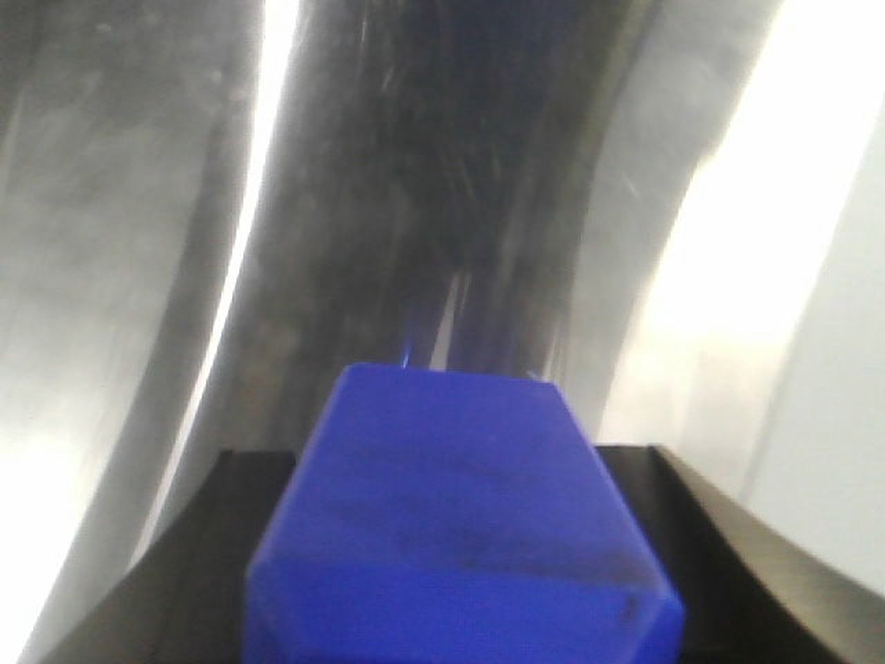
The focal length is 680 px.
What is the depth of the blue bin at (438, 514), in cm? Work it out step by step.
Actual size ≈ 3.7 cm
Opposite edges: (274, 514), (629, 514)
Size in pixels = 629 - 274 = 355 px
Depth = focal length · actual size / size in pixels = 680 · 3.7 / 355 = 7.1 cm
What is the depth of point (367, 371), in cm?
11.0
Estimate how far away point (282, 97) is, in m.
0.195
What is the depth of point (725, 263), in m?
0.198
